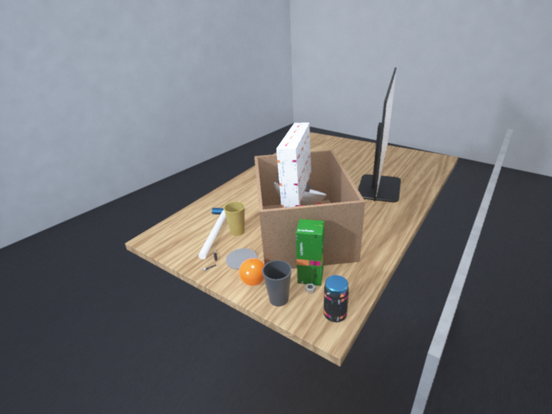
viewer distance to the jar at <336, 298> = 0.82 meters
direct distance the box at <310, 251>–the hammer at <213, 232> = 0.42 meters
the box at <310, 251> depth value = 0.93 meters
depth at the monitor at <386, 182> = 1.48 meters
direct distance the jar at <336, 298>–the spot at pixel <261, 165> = 0.64 meters
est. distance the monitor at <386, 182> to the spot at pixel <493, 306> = 1.25 meters
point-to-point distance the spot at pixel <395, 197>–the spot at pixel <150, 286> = 1.81 meters
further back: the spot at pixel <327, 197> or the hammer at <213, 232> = the spot at pixel <327, 197>
